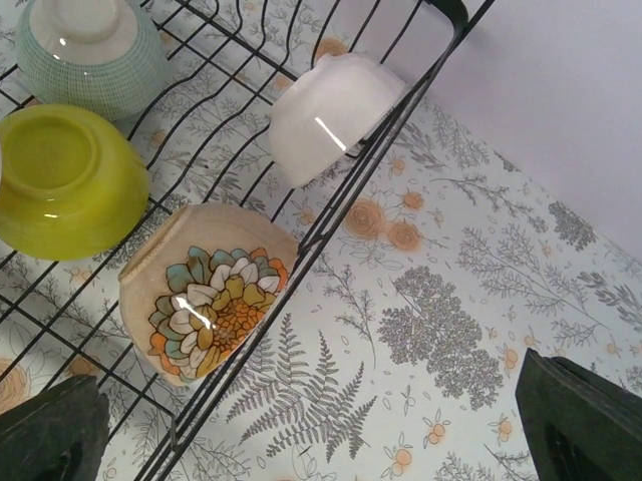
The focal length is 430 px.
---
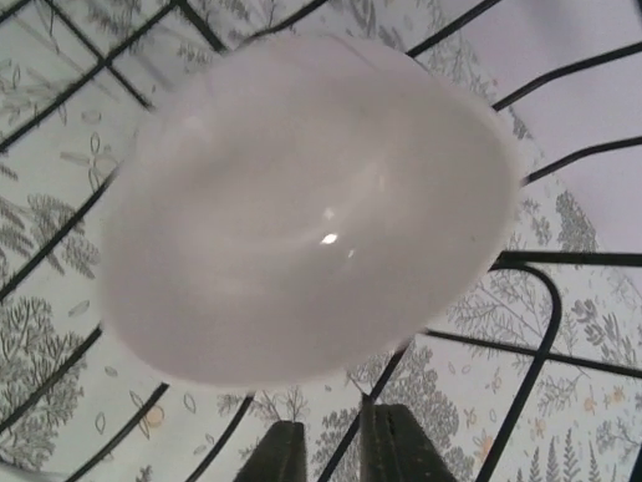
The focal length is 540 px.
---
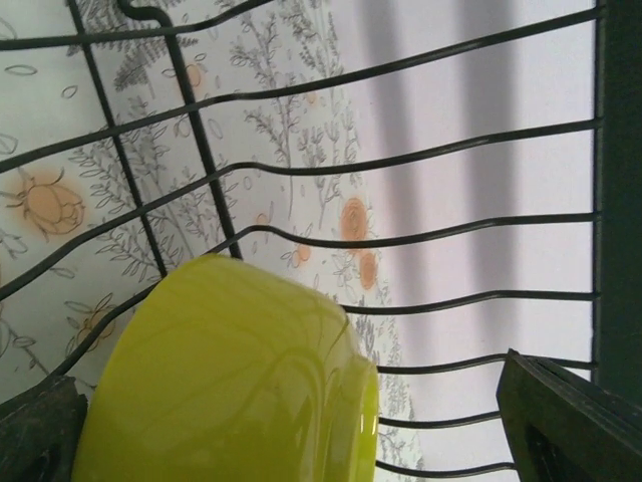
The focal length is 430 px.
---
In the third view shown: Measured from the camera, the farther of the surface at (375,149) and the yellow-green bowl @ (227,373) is the surface at (375,149).
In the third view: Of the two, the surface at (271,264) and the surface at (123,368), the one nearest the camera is the surface at (123,368).
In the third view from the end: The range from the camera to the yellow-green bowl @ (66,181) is 26.6 centimetres.
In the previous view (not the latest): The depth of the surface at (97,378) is 18.8 centimetres.
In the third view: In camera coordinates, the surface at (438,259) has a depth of 33.3 centimetres.
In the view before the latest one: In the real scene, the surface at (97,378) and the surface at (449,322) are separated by 18.2 centimetres, point to point.
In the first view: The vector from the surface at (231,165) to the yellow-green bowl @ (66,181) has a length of 14.0 centimetres.
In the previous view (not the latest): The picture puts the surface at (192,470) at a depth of 20.6 centimetres.
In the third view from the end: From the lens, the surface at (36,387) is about 28.5 centimetres away.
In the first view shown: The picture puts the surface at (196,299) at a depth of 20.9 centimetres.
